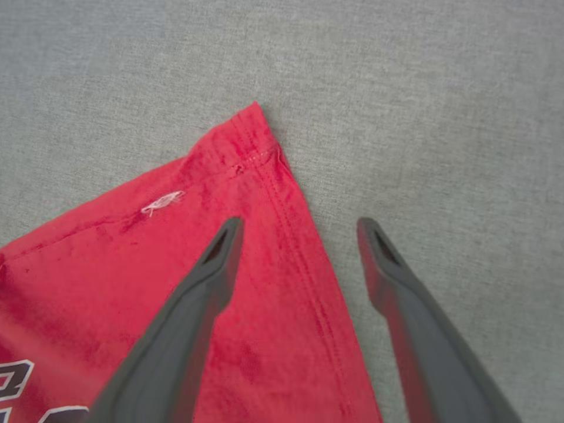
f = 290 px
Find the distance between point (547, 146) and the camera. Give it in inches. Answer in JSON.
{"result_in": 5.6}
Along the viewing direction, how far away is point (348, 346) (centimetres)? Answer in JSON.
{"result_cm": 15.2}
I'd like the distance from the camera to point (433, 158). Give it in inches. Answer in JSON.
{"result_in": 5.9}
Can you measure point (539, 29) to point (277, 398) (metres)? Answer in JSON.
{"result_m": 0.251}
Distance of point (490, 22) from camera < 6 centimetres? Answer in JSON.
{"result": false}
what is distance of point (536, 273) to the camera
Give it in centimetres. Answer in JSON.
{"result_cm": 14.0}
